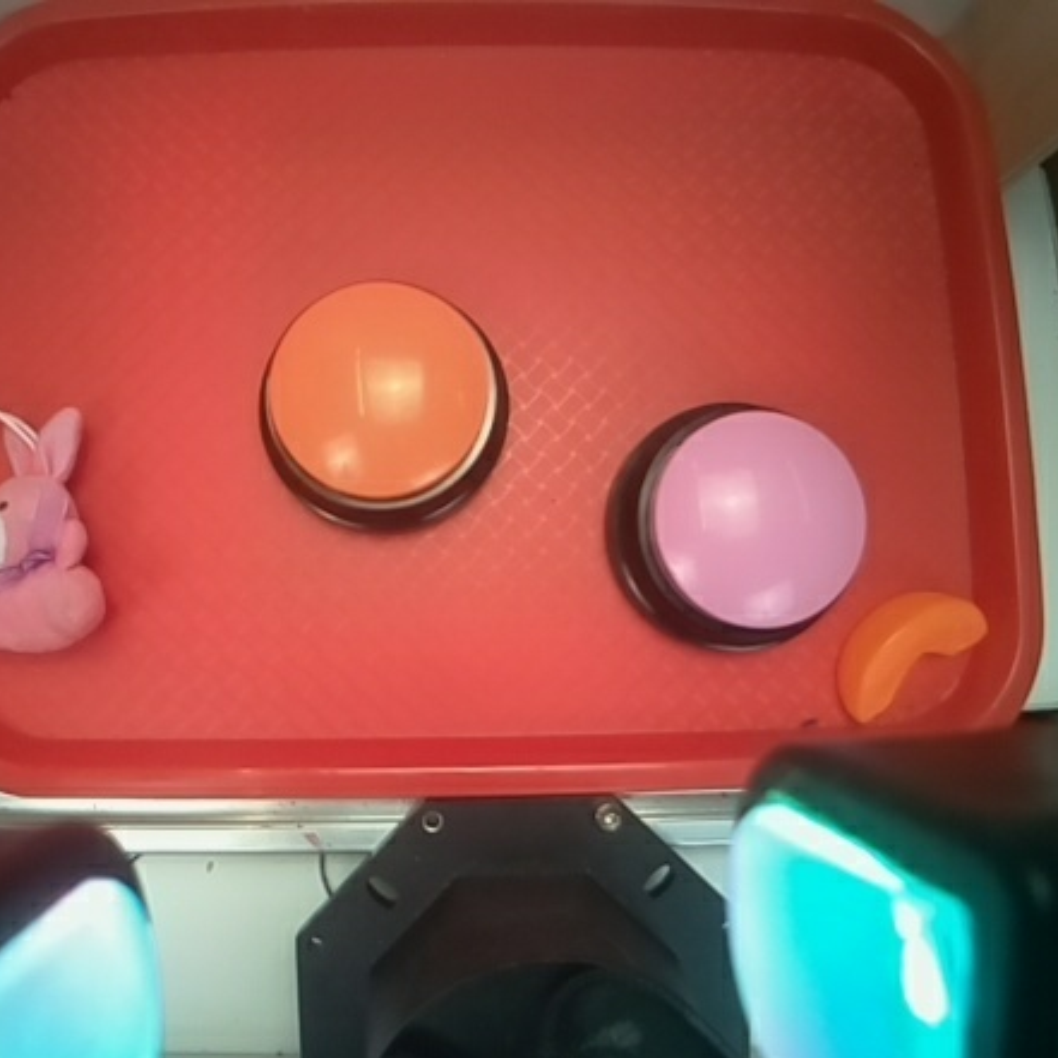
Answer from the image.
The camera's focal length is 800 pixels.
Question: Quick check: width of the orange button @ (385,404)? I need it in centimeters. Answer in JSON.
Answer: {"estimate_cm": 7.9}

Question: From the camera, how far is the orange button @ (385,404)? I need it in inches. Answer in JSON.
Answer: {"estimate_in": 10.0}

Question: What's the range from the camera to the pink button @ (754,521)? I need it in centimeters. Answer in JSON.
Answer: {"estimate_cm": 25.1}

